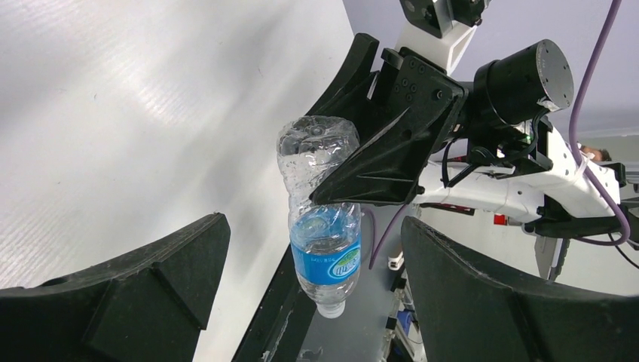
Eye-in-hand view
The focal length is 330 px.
Gripper needs to go left or right to reach the white cap? -> right
Does the ray from the fingers go within 2.4 cm of the bottle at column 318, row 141? (Y/N) -> N
How far is it from the fingertips to the label in cm? -> 14.4
In gripper-forward terms, how far away is the bottle from the tips in cm? -> 9.3
depth from camera for the white cap
In cm, please. -> 33.9
